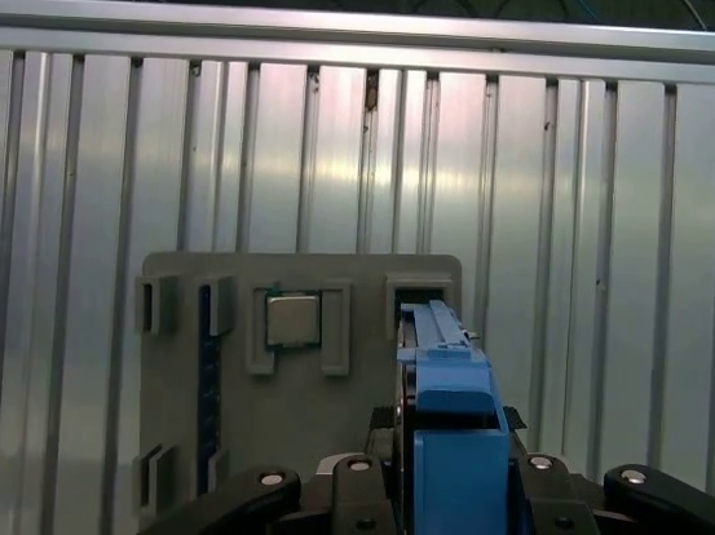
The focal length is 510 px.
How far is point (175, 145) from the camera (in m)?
0.342
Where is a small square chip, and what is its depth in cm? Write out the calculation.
Location: (292, 318)
Edges: (266, 320), (320, 320)
Size in pixels = 320 − 266 = 54 px
Real size ≈ 3.3 cm
Distance from the camera = focal length × real size ÷ size in pixels = 510 × 3.3 ÷ 54 = 31.2 cm
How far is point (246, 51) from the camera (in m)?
0.343
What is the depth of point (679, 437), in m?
0.334
